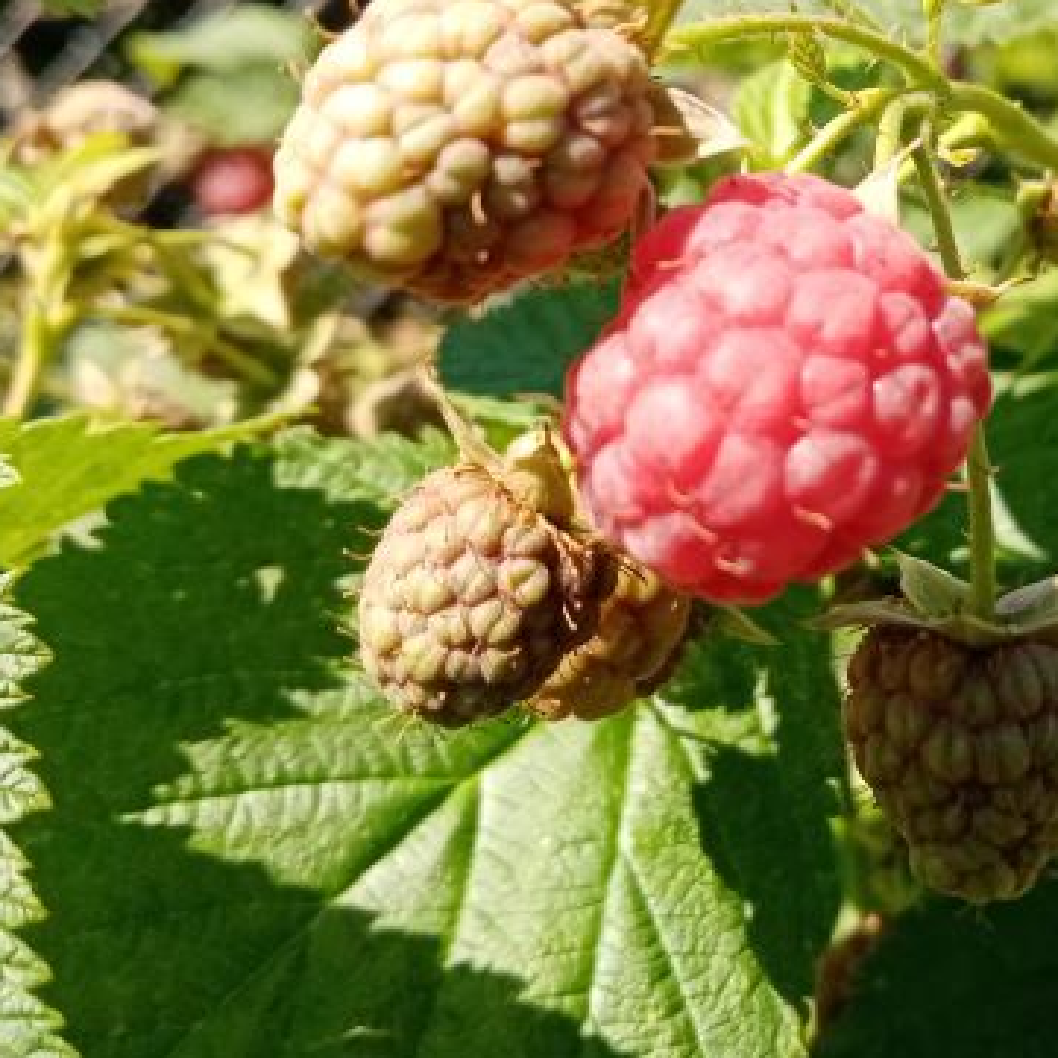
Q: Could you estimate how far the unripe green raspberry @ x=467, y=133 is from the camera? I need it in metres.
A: I'd say 0.138 m.
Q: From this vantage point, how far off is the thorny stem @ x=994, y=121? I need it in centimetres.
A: The depth is 17.4 cm.
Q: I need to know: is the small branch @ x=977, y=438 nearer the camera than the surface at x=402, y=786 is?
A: yes
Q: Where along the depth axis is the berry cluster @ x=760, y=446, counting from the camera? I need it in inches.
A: Around 5.6 in.
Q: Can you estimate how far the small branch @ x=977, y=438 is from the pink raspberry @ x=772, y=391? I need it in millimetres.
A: Around 19 mm, point to point.
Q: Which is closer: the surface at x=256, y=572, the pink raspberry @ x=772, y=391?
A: Pretty sure it's the pink raspberry @ x=772, y=391.
